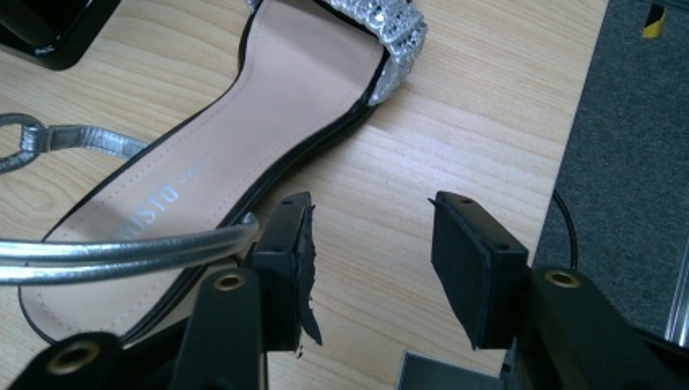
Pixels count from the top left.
Query: For this image, determine the depth of the spot at pixel <374, 303>.
A) 0.164 m
B) 0.105 m
Result: A)
Query: How far off is the spot at pixel <585, 208> from whoever took this picture?
A) 1.119 m
B) 0.790 m
C) 1.586 m
Result: B)
Query: The spot at pixel <654, 148> to the spot at pixel <96, 212>, how far?
A) 0.463 m
B) 1.070 m
C) 1.628 m
D) 0.704 m
Result: B)
Query: Range to the spot at pixel <590, 225>?
A) 2.785 m
B) 0.780 m
C) 1.474 m
Result: B)
Query: What is the true 3D distance from the spot at pixel <147, 117> to the spot at pixel <585, 208>?
A) 0.453 m
B) 0.887 m
Result: B)
Query: How far from the spot at pixel <374, 303> is the spot at pixel <18, 332>?
A) 0.754 m
B) 0.167 m
C) 0.355 m
D) 0.079 m
Result: B)
Query: Let me know the depth of the spot at pixel <18, 332>.
A) 0.350 m
B) 0.165 m
Result: B)
